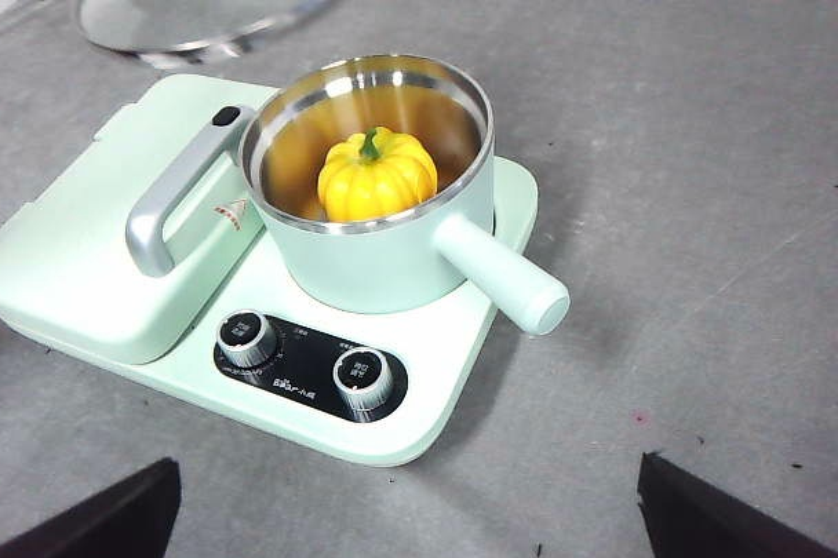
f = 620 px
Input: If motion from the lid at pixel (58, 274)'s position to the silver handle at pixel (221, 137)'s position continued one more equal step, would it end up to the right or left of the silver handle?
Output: right
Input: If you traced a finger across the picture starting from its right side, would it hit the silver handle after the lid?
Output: no
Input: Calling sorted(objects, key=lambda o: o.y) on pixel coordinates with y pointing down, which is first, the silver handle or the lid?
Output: the silver handle
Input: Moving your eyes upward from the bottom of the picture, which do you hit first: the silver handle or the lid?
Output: the lid
